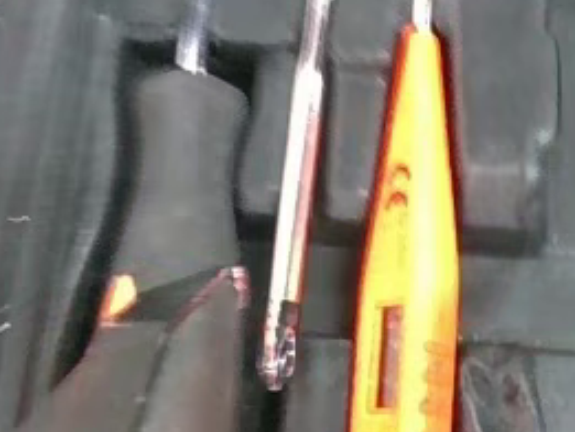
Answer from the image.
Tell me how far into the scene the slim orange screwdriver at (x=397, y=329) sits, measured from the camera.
0.144 m

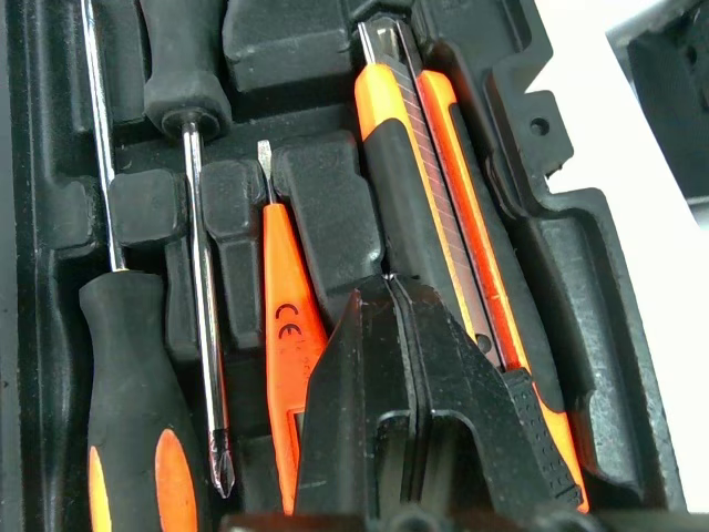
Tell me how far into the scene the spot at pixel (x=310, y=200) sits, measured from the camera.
0.108 m

